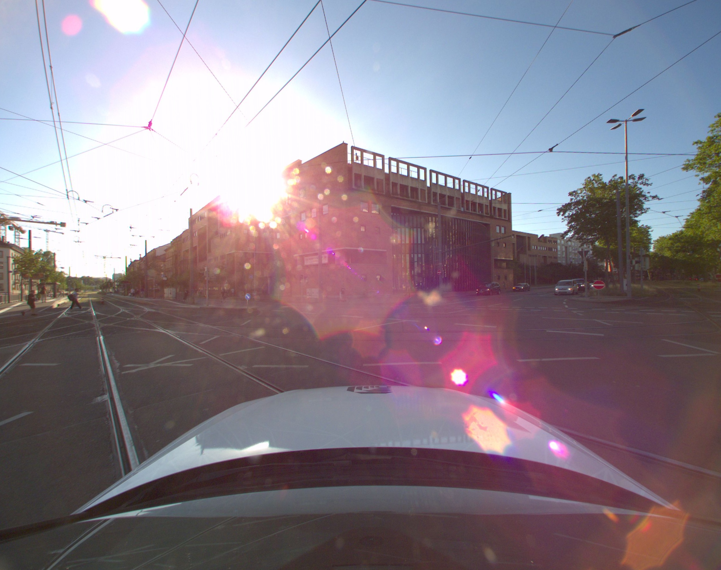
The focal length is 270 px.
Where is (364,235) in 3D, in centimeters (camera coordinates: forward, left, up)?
(3671, 12, 651)

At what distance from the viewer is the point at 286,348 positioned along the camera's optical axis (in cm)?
678

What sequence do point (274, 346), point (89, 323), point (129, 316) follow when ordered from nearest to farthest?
1. point (274, 346)
2. point (89, 323)
3. point (129, 316)

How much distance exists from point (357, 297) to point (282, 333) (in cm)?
2687

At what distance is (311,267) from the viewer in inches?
1565

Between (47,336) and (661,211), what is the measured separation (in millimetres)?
30244

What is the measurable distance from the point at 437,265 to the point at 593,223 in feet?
60.1

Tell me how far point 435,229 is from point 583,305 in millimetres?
26588

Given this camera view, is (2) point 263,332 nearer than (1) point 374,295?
Yes

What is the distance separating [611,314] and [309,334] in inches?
511

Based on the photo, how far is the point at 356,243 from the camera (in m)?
36.0

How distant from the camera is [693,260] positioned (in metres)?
67.0

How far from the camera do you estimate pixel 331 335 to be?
8295 mm

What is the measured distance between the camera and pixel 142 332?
9915mm

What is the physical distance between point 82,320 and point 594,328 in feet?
76.8

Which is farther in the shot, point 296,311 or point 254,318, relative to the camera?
point 296,311

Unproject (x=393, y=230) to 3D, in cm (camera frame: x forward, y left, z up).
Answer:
(3983, -411, 779)

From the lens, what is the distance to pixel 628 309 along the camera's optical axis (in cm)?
1369

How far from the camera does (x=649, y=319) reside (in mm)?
9943

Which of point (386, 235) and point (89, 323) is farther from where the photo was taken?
point (386, 235)

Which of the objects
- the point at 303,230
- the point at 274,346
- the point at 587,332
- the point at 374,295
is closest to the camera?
the point at 274,346

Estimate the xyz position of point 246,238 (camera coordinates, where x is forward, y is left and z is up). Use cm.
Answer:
(5186, 2295, 859)

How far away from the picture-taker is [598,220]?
28642mm
